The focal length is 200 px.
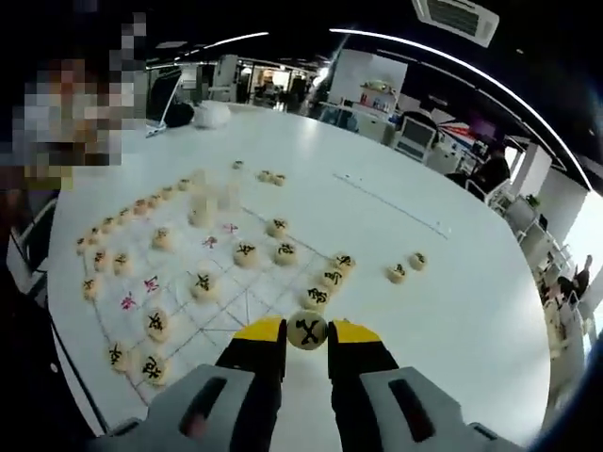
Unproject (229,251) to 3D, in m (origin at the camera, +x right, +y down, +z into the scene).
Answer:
(-0.086, 0.027, 0.210)

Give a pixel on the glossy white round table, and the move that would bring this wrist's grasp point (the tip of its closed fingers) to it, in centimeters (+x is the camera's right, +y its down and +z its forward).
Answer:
(452, 282), offset (21.2, 2.8, 10.9)

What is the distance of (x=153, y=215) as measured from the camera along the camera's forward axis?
0.222m

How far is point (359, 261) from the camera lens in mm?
238

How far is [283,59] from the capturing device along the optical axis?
3.747 m

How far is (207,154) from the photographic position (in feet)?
1.309

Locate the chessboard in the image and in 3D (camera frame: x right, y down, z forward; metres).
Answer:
[247, 303], at (-0.054, 0.070, 0.167)

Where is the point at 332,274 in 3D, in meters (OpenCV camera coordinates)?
(0.026, 0.048, 0.200)

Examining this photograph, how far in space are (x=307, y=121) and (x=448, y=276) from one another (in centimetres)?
93.9

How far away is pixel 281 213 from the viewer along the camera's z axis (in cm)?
28.1

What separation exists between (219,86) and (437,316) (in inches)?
240.78

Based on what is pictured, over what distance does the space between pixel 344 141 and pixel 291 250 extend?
620 mm

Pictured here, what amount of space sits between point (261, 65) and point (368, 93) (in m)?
3.047

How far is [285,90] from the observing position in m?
4.225

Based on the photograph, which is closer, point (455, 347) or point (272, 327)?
point (272, 327)

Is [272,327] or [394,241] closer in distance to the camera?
[272,327]

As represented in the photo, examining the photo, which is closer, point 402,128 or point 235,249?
point 235,249

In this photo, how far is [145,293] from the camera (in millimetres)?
141

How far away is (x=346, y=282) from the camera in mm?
210
